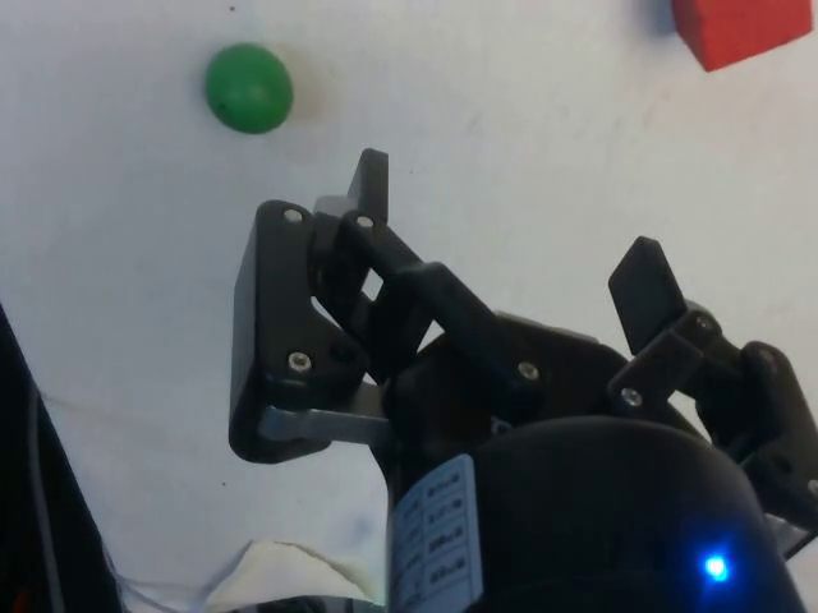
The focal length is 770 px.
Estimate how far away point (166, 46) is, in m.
0.403
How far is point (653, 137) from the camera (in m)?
0.447
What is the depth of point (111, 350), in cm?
55.1
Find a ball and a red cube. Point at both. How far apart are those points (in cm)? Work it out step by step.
Ball: at (249, 86), depth ≈ 38.0 cm
Red cube: at (739, 30), depth ≈ 35.5 cm
Gap in the image plane ≈ 22.8 cm
Depth gap = 38.0 − 35.5 = 2.5 cm
Distance = √(gap in the image plane² + depth gap²) = √(22.8² + 2.5²) = 22.9 cm
